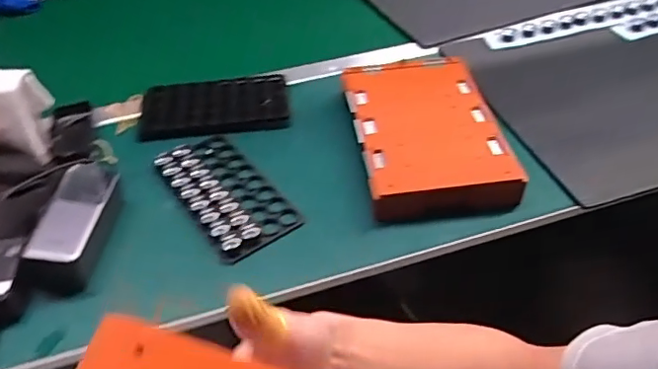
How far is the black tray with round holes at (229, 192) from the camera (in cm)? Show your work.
Edges: (181, 144), (259, 249)
Actual span ≈ 15.3 cm
Span in pixels = √((259 - 181)² + (249 - 144)²) = 131 px
Focal length ≈ 560 px
Distance from the camera = focal length · actual span / span in pixels = 560 · 15.3 / 131 = 65.4 cm
